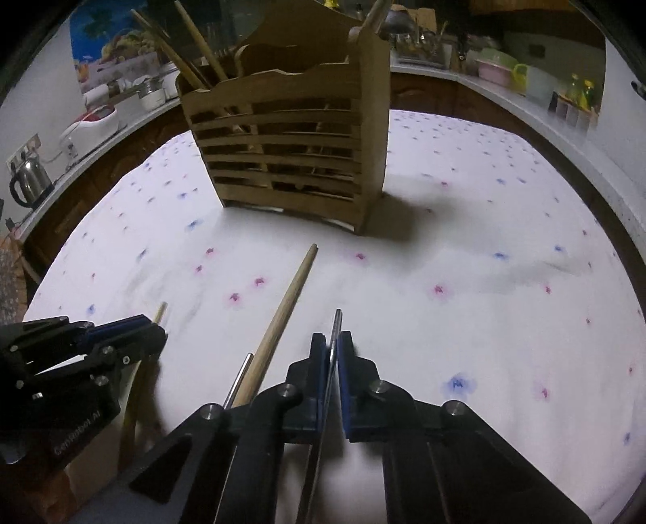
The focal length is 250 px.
Query: How far from the camera would you say the slatted wooden utensil holder at [291, 157] is?
Result: I'd say 5.8 inches.
Query: For this image, is the metal chopstick at [336, 327] less than 3.2 inches away from the camera?
Result: Nope.
Query: Where along the depth axis is the spot at pixel [384, 367], counting from the camera?
Result: Its depth is about 4.6 inches.
Query: Is the spot at pixel [229, 425] more distant from the camera than 5 inches?
Result: Nope.
Query: Depth reading at the spot at pixel [468, 384]?
Result: About 4.1 inches from the camera.
